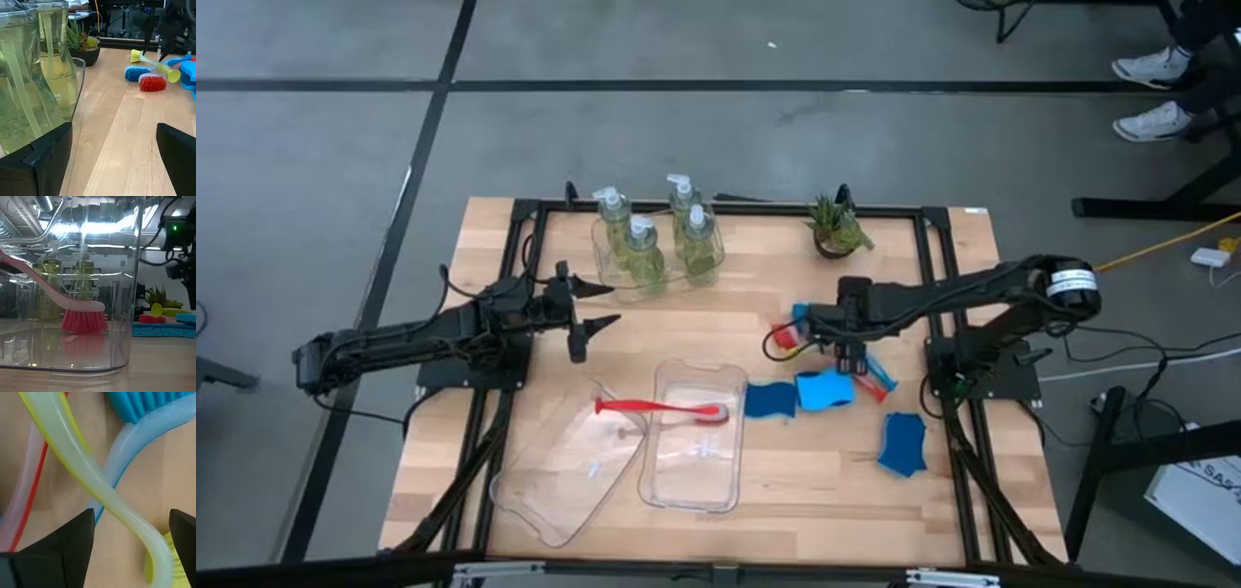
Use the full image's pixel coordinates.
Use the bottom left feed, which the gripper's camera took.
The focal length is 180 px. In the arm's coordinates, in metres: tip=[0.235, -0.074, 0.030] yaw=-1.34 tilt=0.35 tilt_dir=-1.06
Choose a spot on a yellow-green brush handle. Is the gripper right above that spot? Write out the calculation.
Yellow-green brush handle: at (102, 495)
Where the gripper would land: (120, 509)
Error right in the picture ~ -0.013 m
Error up in the picture ~ 0.011 m
Picture right, in the arm's axes = (cos(yaw), sin(yaw)) = (cos(-1.34), sin(-1.34)) = (0.229, -0.973)
Picture up, in the arm's axes = (-sin(yaw), cos(yaw)) = (0.973, 0.229)
Move = error right * picture right + error up * picture up = -0.013 * (0.229, -0.973) + 0.011 * (0.973, 0.229) = (0.008, 0.015) m
Goal = tip + move = (0.235, -0.074) + (0.008, 0.015) = (0.243, -0.059) m
Length of the move = sqrt(0.008**2 + 0.015**2) = 0.017 m
Lined up (within 0.02 m)? 0.017 < 0.02, so yes
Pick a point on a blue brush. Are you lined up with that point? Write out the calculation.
Blue brush: at (158, 414)
Where the gripper would land: (120, 509)
Error right in the picture ~ 0.023 m
Error up in the picture ~ 0.062 m
Picture right, in the arm's axes = (cos(yaw), sin(yaw)) = (cos(-1.34), sin(-1.34)) = (0.229, -0.973)
Picture up, in the arm's axes = (-sin(yaw), cos(yaw)) = (0.973, 0.229)
Move = error right * picture right + error up * picture up = 0.023 * (0.229, -0.973) + 0.062 * (0.973, 0.229) = (0.066, -0.008) m
Goal = tip + move = (0.235, -0.074) + (0.066, -0.008) = (0.301, -0.082) m
Length of the move = sqrt(0.066**2 + (-0.008)**2) = 0.066 m
Lined up (within 0.02 m)? 0.066 >= 0.02, so no
